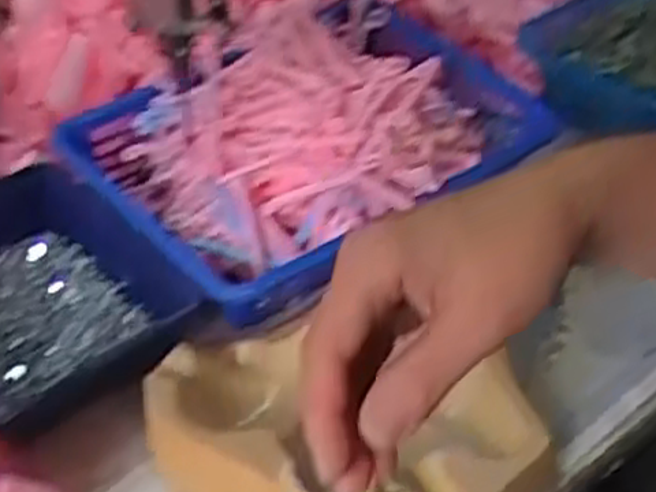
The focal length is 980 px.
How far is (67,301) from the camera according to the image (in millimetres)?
592

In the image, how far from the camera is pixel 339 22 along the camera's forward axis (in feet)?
2.410

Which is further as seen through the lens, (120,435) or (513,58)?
(513,58)

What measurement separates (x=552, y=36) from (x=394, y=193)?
23.0 centimetres

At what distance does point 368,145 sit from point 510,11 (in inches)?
10.00

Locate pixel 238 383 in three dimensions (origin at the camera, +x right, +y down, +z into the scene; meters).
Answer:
(-0.048, 0.074, 0.524)

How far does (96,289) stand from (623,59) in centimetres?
38.9

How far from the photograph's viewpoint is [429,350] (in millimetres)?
332

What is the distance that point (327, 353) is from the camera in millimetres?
336

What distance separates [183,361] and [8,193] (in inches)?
6.79

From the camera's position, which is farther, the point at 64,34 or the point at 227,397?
the point at 64,34

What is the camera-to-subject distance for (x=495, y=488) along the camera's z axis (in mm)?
470

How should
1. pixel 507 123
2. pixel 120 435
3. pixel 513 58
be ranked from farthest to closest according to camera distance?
pixel 513 58 > pixel 507 123 > pixel 120 435

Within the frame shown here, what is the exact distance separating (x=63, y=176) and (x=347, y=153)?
185mm

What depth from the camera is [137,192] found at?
2.148ft

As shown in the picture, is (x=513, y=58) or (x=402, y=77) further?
(x=513, y=58)

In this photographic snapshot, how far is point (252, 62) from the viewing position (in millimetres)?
643

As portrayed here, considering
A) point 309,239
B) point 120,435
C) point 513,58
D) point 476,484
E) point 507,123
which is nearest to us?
point 476,484

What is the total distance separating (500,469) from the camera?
0.474 m

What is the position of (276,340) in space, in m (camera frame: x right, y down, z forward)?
(-0.028, 0.052, 0.537)

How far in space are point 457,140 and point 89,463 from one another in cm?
31.2

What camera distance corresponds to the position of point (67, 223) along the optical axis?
0.618m

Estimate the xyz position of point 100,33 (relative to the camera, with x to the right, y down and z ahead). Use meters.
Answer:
(-0.175, -0.163, 0.755)
